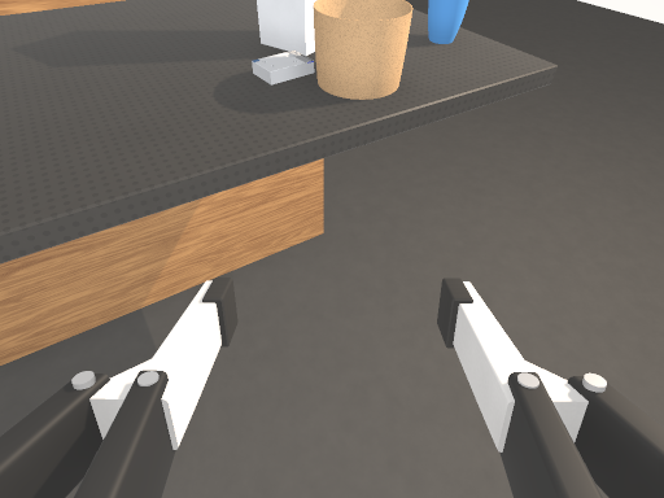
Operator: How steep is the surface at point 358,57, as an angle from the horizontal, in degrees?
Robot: 87 deg
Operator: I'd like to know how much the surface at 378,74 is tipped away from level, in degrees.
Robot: 86 deg
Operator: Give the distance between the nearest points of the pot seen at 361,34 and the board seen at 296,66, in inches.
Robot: 0.4 inches
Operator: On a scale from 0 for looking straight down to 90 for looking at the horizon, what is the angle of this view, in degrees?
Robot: 45 deg
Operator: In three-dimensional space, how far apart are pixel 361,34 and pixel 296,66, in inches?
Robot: 4.8 inches
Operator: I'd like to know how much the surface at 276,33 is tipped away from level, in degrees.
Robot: 90 deg
